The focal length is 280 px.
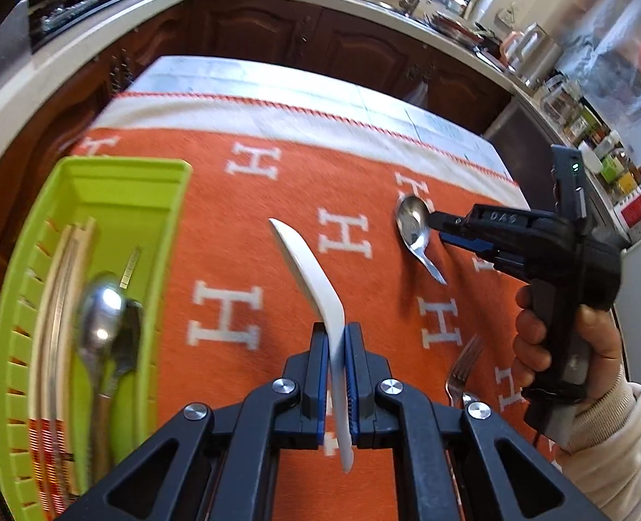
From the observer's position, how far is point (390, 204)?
27.5 centimetres

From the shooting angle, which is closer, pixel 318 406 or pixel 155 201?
pixel 318 406

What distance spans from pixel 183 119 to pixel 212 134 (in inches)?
1.76

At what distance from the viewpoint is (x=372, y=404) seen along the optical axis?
74 mm

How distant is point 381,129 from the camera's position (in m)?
0.34

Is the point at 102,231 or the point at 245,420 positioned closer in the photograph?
the point at 245,420

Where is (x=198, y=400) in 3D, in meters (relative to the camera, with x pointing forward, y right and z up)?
(0.145, -0.074, -0.085)

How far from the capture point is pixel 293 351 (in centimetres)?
18.0

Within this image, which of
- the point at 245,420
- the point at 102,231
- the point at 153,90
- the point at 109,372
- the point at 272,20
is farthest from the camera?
the point at 272,20

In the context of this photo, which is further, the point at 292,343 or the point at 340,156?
the point at 340,156

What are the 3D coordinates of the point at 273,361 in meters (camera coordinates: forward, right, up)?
(0.172, -0.030, -0.065)

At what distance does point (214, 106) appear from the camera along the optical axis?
0.27m

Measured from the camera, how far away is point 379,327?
206 mm

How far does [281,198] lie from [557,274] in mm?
222

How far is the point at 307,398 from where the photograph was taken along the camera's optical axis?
7.6 cm

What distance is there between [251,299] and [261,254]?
0.118ft

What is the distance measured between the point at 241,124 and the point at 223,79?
4.85 inches

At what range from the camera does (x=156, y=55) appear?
418 millimetres

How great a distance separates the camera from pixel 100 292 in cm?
14.1

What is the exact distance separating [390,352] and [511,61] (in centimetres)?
126.7

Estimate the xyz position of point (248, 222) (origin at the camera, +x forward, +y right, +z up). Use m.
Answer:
(0.216, -0.056, 0.030)

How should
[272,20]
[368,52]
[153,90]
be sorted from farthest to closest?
[368,52] > [272,20] > [153,90]

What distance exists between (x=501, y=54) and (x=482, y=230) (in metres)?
1.27
